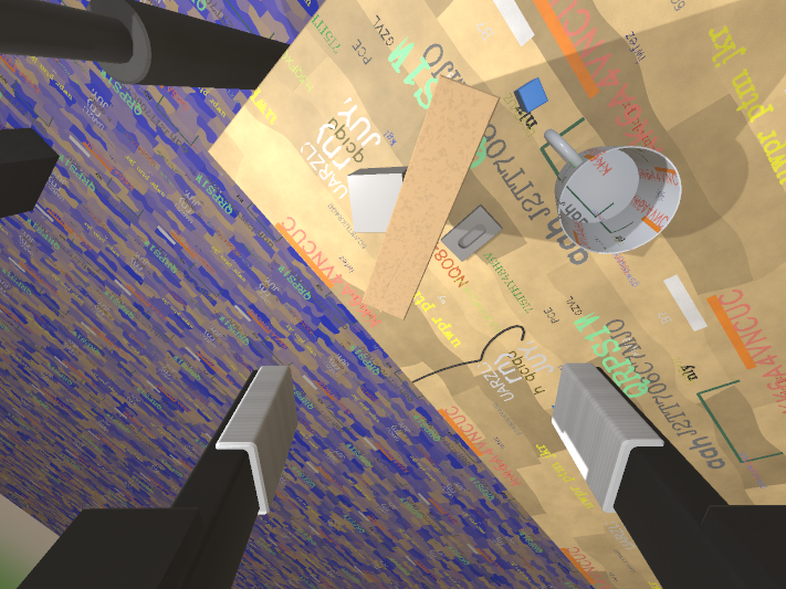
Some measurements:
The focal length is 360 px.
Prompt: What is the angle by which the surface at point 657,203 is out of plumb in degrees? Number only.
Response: 6

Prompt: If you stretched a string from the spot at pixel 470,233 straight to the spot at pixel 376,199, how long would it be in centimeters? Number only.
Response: 12.7

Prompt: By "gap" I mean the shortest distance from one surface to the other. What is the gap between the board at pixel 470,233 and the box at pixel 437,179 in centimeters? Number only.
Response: 1.5

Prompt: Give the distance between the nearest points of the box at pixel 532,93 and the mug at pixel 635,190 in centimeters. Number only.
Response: 2.4

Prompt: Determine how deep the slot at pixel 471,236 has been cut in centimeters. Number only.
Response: 0.8

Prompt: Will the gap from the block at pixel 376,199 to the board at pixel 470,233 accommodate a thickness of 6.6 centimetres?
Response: No.

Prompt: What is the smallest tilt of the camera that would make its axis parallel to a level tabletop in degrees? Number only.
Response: 59

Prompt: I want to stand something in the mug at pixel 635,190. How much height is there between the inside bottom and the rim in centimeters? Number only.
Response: 7.3

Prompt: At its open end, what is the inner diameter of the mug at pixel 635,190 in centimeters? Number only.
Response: 9.5

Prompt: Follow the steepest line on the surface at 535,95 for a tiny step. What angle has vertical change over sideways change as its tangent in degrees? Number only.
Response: 0

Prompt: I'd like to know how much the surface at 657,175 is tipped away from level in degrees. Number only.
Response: 84

